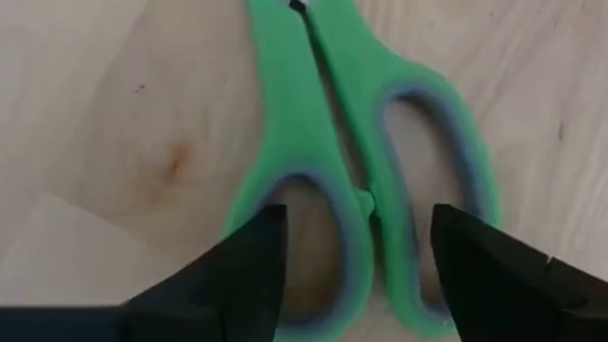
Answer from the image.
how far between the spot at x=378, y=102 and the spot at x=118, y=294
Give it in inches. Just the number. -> 3
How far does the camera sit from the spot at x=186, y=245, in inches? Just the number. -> 4
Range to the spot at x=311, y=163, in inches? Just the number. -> 4
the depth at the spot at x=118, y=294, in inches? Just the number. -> 4
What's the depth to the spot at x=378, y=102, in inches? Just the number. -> 4
